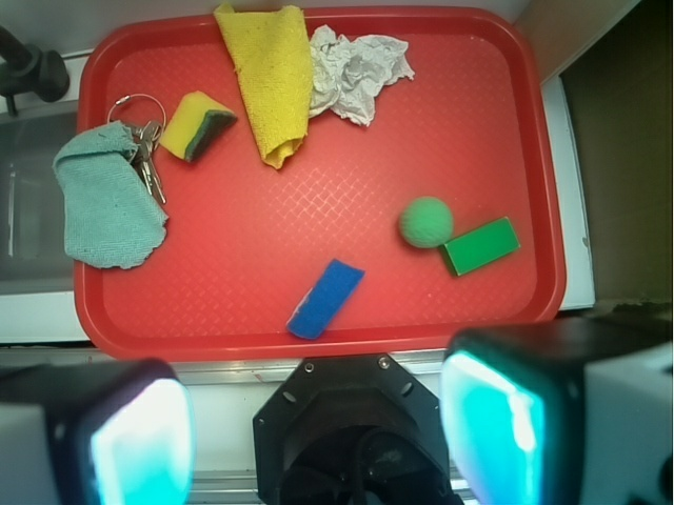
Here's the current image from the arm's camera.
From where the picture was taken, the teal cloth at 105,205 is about 29.7 cm away.
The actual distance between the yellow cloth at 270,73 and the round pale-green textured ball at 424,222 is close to 18.8 cm.
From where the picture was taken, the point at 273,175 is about 31.1 cm away.
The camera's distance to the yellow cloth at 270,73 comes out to 30.2 cm.
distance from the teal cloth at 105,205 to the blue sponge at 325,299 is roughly 20.9 cm
